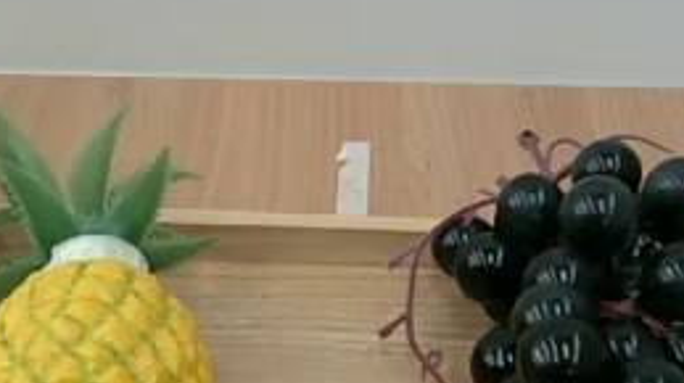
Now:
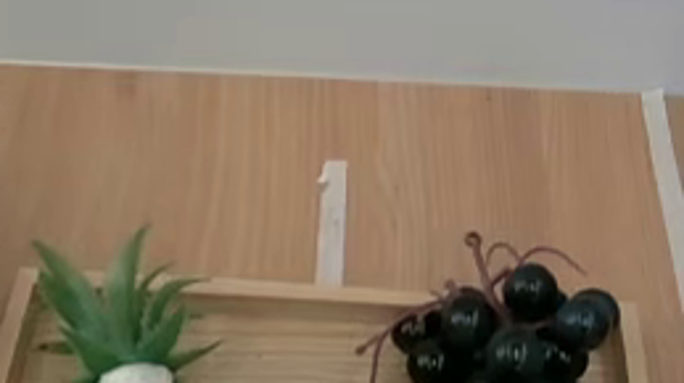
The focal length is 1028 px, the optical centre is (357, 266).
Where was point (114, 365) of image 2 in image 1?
[71, 235]
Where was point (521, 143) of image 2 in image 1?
[569, 127]
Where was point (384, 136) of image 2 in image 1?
[411, 122]
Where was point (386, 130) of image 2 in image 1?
[413, 118]
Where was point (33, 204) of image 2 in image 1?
out of view
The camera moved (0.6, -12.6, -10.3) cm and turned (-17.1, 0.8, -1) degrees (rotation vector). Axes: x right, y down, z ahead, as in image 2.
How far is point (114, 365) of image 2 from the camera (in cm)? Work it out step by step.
Match in image 1: (71, 235)
Lens distortion: small
With the camera's turn undone = (71, 235) rotated by (17.1, -0.8, 1) degrees = (42, -91)
Disparity in y = -91 - 365 = -456 px
Pixels from centre = -91 - 266 = -357 px
Depth = (focal length × move down - pixels from centre × move ahead) / disparity = (1028 × (-12.6) - (-357) × (-10.3)) / (-456) = (-12952.8 - 3677.1) / (-456) = -16629.9 / (-456) = 36.5 cm
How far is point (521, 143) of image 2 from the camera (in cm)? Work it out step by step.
Match in image 1: (569, 127)
Lens distortion: small
With the camera's turn undone = (569, 127) rotated by (17.1, -0.8, 1) degrees = (578, -204)
Disparity in y = -204 - 143 = -347 px
Pixels from centre = -204 - 266 = -470 px
Depth = (focal length × move down - pixels from centre × move ahead) / disparity = (1028 × (-12.6) - (-470) × (-10.3)) / (-347) = (-12952.8 - 4841) / (-347) = -17793.8 / (-347) = 51.3 cm
